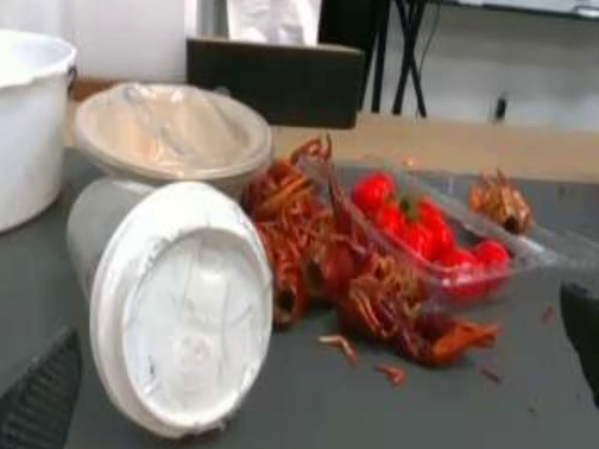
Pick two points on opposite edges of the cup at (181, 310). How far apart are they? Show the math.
Real size ≈ 8.1 cm
Edge pixels: (89, 310), (271, 310)
Size in the image = 271 - 89 = 182 px
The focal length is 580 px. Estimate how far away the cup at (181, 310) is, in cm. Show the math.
Depth = focal length · real size / size in the image = 580 · 8.1 / 182 = 25.8 cm
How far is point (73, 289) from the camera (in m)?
0.381
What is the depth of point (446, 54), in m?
2.933
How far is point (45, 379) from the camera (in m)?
0.100
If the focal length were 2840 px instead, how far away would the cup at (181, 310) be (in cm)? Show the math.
Depth = focal length · real size / size in the image = 2840 · 8.1 / 182 = 126.4 cm
